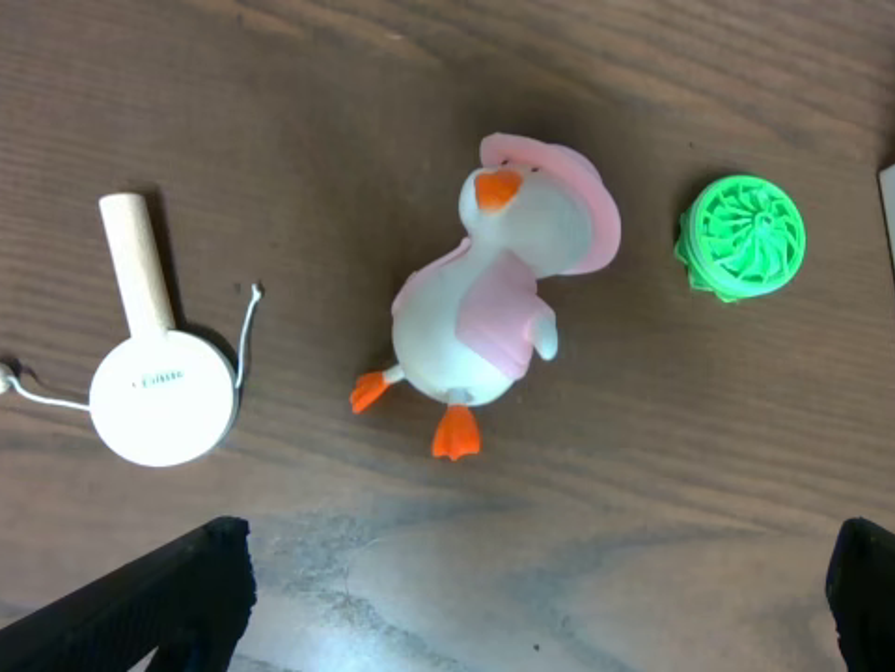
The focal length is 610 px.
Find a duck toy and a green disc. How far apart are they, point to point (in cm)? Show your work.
Duck toy: at (472, 318), depth ≈ 20.6 cm
Green disc: at (741, 243), depth ≈ 25.2 cm
Gap across the image ≈ 11.2 cm
Depth gap = 25.2 − 20.6 = 4.6 cm
Distance = √(gap across the image² + depth gap²) = √(11.2² + 4.6²) = 12.1 cm
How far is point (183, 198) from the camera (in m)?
0.24
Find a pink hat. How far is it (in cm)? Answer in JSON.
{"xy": [504, 148], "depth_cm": 22.4}
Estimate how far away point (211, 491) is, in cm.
23.1
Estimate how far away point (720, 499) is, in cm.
26.1
